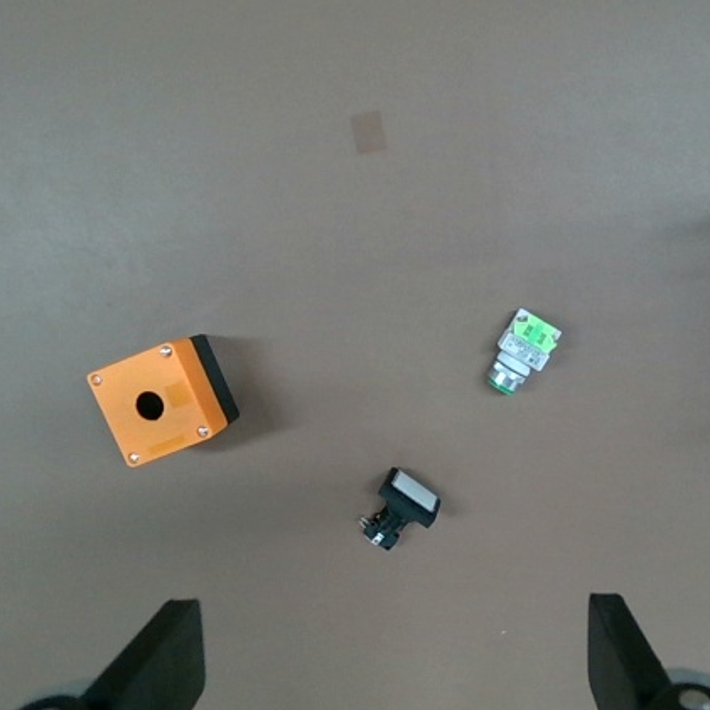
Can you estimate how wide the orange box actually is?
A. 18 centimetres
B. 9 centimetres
B. 9 centimetres

